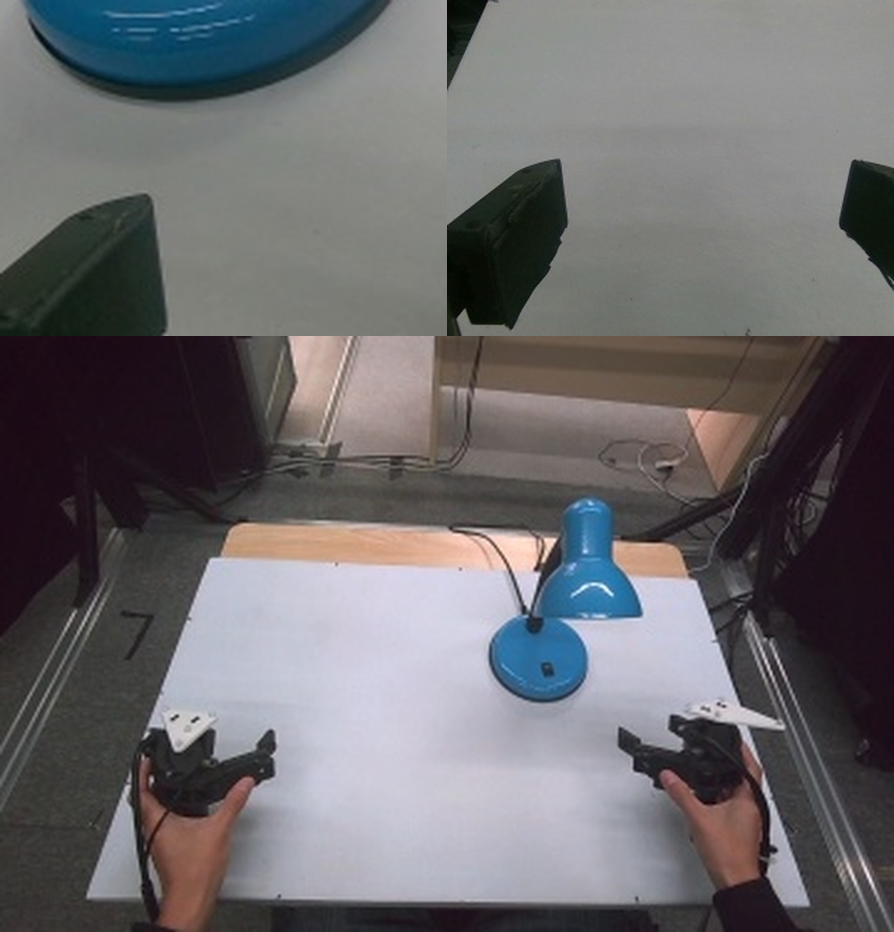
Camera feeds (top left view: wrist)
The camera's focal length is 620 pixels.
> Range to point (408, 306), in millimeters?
144
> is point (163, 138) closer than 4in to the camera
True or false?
false
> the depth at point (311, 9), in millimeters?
193
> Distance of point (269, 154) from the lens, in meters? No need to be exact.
0.19
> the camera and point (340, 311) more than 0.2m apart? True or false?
false
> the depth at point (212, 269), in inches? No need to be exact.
7
